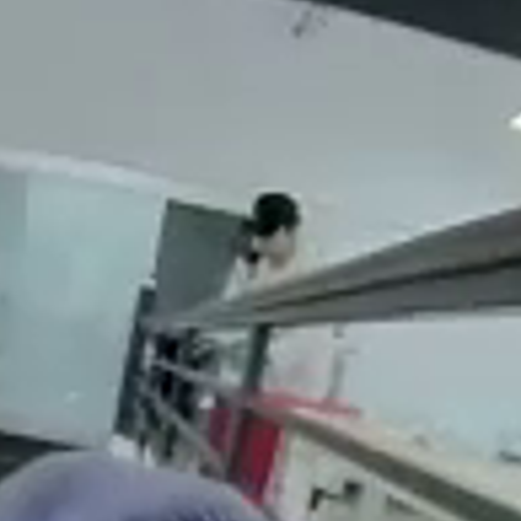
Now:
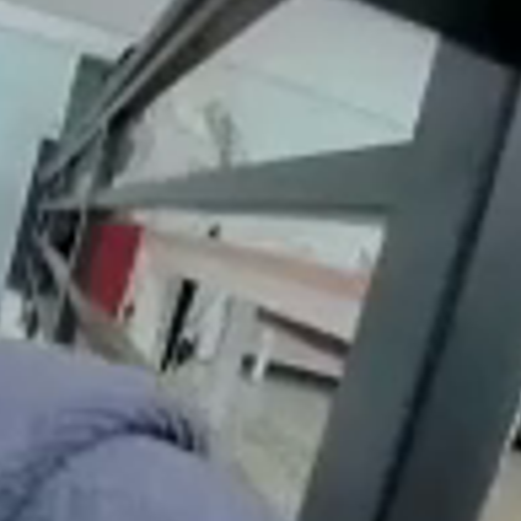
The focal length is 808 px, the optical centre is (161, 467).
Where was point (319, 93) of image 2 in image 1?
[403, 223]
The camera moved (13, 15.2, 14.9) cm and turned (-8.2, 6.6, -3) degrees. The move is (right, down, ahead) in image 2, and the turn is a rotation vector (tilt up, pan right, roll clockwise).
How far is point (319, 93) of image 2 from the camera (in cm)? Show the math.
Same point in image 1: (403, 223)
Lens distortion: too large to triangulate
Depth by eye ~ 600.4 cm
